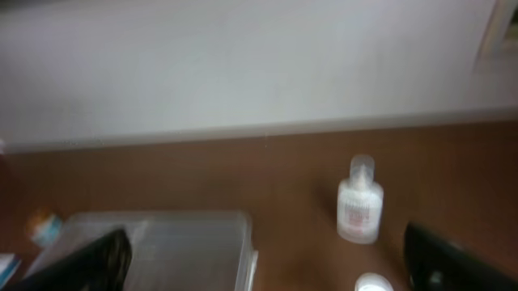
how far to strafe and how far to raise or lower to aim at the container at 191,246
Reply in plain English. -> Move 112 mm to the left and 269 mm down.
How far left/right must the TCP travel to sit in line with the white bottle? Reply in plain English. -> It's 144 mm to the right.
